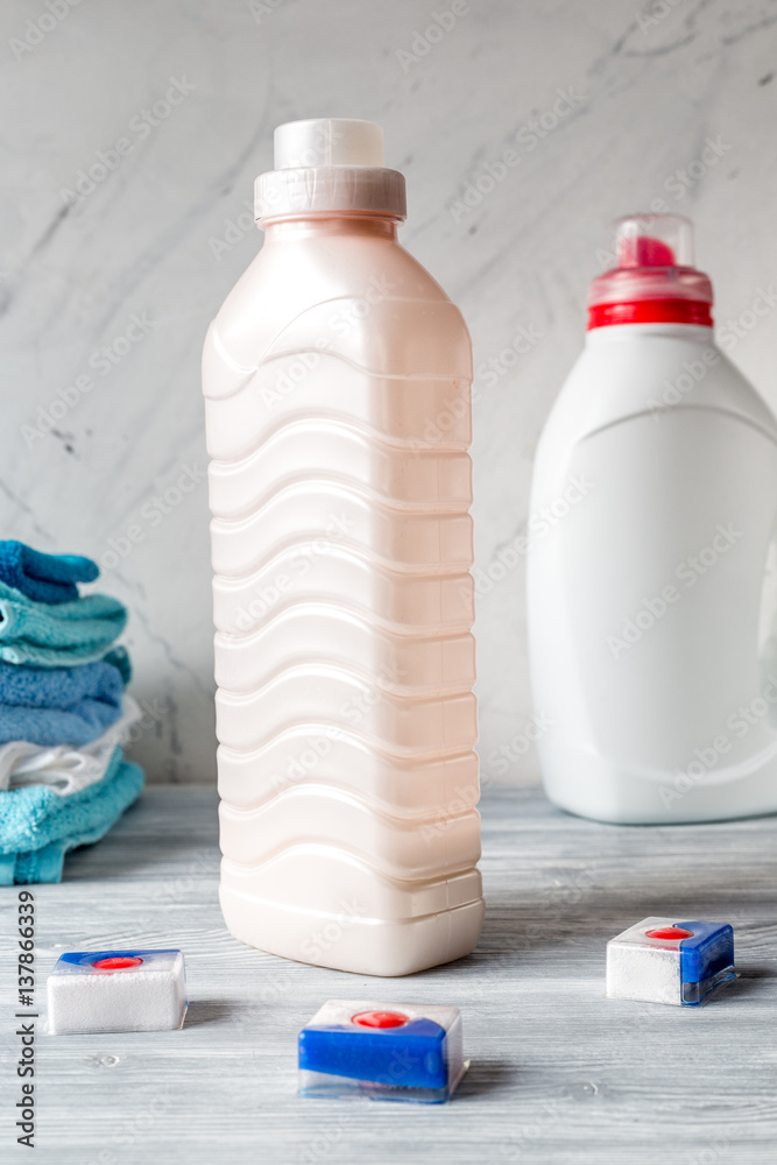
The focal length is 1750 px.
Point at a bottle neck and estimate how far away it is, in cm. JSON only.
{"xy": [330, 226], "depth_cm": 51.8}
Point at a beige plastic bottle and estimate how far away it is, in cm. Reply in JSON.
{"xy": [343, 574], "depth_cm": 51.3}
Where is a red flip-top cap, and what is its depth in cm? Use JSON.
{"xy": [651, 276], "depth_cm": 67.8}
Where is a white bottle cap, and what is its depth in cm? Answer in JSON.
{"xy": [329, 173], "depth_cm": 51.3}
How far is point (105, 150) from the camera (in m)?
0.738
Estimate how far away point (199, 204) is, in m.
0.738
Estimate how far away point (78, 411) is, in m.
0.748
